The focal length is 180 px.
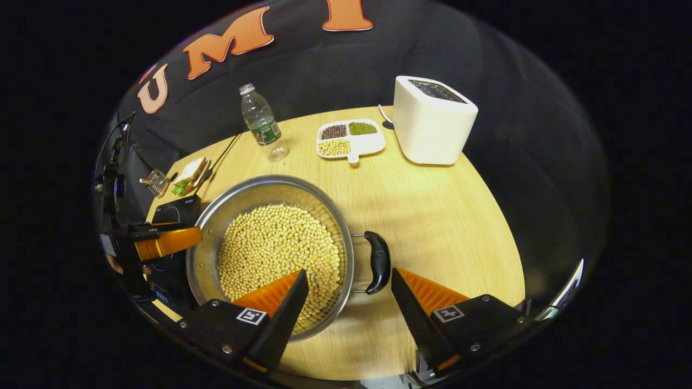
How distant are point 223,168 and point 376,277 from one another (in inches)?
19.37

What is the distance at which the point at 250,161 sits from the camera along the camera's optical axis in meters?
0.404

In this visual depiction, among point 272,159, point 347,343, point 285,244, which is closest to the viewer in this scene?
point 347,343

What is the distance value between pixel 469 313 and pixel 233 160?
0.569 m

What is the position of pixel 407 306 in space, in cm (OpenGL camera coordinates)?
(4.6, -7.4, -10.1)

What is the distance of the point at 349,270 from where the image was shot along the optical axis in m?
0.169

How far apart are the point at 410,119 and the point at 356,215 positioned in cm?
21.2

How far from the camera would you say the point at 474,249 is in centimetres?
21.7

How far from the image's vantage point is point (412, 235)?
251mm

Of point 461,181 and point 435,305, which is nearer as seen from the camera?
point 435,305

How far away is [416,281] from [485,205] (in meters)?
0.263

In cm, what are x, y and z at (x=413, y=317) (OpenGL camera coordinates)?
(4.5, -7.6, -8.6)

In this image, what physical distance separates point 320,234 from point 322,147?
9.08 inches

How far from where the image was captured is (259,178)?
0.822 ft

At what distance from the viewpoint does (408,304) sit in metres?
0.099

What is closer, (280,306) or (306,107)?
(280,306)

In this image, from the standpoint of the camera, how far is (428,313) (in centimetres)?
7.5

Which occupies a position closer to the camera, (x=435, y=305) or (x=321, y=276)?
(x=435, y=305)

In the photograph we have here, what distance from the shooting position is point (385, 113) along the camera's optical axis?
0.465 metres

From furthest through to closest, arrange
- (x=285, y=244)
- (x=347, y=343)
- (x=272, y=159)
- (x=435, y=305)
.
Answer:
(x=272, y=159)
(x=285, y=244)
(x=347, y=343)
(x=435, y=305)

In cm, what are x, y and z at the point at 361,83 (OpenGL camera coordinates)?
(6.5, 47.8, -44.3)

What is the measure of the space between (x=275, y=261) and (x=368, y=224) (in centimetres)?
15.3

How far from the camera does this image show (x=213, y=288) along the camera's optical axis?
0.645 feet
